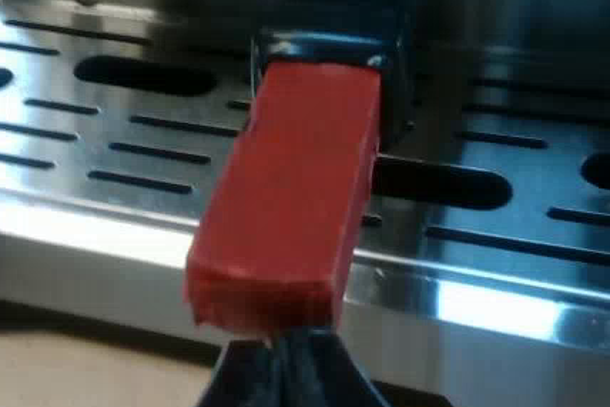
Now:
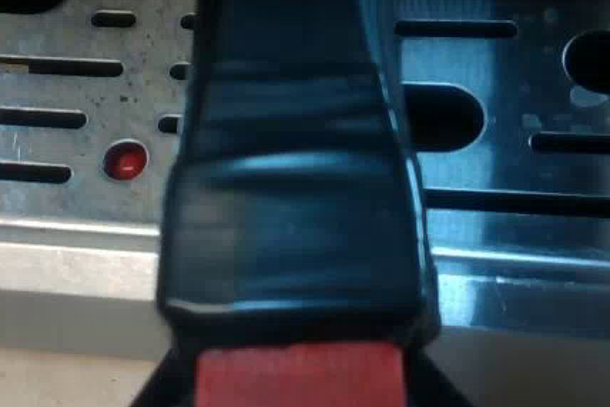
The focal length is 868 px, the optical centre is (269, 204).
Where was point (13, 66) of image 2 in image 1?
[164, 124]
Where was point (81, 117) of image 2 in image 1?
[207, 159]
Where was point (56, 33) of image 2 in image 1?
[199, 109]
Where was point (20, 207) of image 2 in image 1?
[150, 205]
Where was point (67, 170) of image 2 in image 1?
[189, 188]
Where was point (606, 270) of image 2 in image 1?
[595, 297]
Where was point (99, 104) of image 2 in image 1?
[221, 153]
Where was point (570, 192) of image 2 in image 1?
[574, 246]
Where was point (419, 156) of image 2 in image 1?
[460, 210]
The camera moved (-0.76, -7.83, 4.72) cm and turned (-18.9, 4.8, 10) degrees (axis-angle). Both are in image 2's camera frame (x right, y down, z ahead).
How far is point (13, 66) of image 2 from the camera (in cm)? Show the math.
Same point in image 1: (164, 124)
Lens distortion: small
With the camera's turn undone = (164, 124) rotated by (18.9, -4.8, -10) degrees = (36, -158)
Shift in y = -158 - 66 = -224 px
Pixels from centre = -158 - 204 = -362 px
Depth = (focal length · move down - pixels from centre · move ahead) / shift = (868 · (-7.83) - (-362) · 4.72) / (-224) = (-6796.44 - (-1708.64)) / (-224) = -5087.8 / (-224) = 22.7 cm
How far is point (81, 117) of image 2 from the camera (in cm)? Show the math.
Same point in image 1: (207, 159)
Lens distortion: small
With the camera's turn undone = (207, 159) rotated by (18.9, -4.8, -10) degrees = (92, -125)
Shift in y = -125 - 117 = -242 px
Pixels from centre = -125 - 204 = -329 px
Depth = (focal length · move down - pixels from centre · move ahead) / shift = (868 · (-7.83) - (-329) · 4.72) / (-242) = (-6796.44 - (-1552.88)) / (-242) = -5243.56 / (-242) = 21.7 cm
